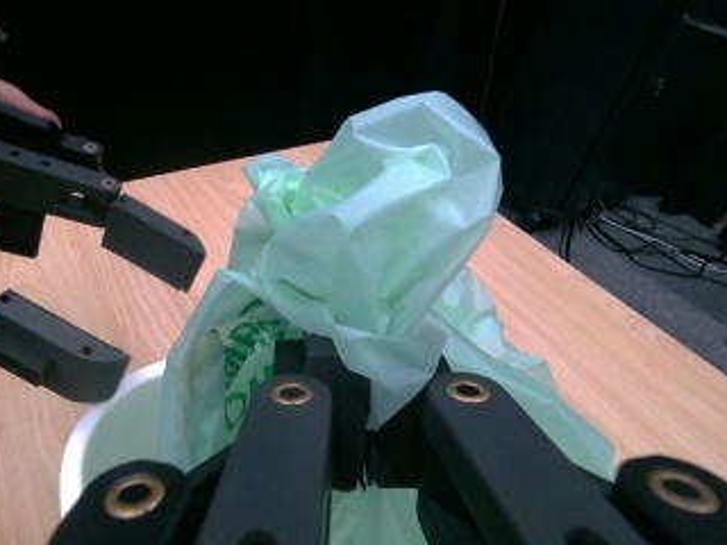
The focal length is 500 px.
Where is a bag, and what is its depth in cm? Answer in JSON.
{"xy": [362, 228], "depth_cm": 8.4}
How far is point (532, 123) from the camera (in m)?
1.464
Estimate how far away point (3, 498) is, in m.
0.276
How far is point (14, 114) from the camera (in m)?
0.179
